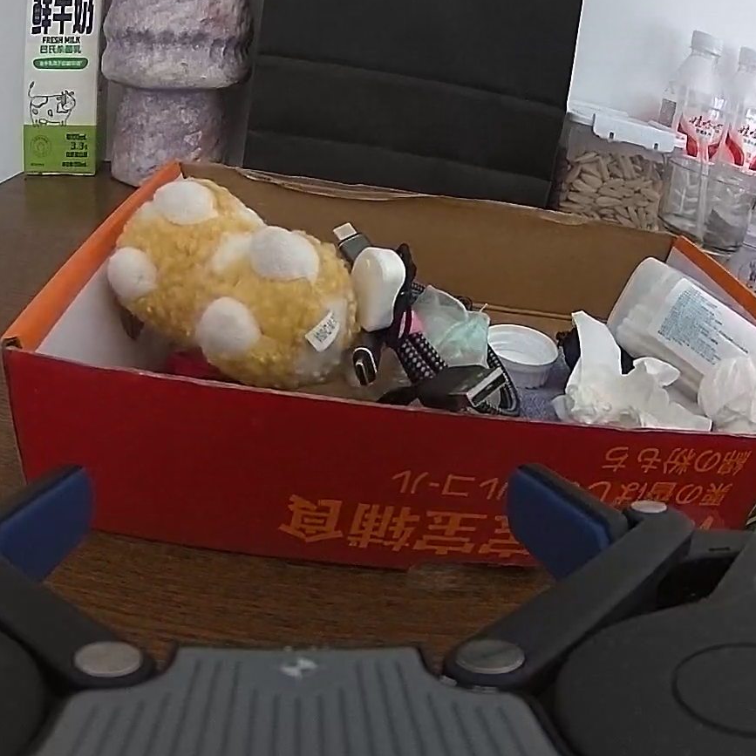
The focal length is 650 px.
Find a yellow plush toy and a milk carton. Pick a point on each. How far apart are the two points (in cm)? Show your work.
Yellow plush toy: pixel (237, 292), depth: about 20.7 cm
Milk carton: pixel (63, 65), depth: about 53.2 cm
Difference across the image: about 28.9 cm
Depth difference = 53.2 - 20.7 = 32.5 cm
Distance = sqrt(difference across the image^2 + depth difference^2) = sqrt(28.9^2 + 32.5^2) = 43.5 cm
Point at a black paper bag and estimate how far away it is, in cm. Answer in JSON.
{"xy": [420, 22], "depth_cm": 46.8}
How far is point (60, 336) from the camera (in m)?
0.202
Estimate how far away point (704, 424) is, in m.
0.203
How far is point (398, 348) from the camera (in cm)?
22.6
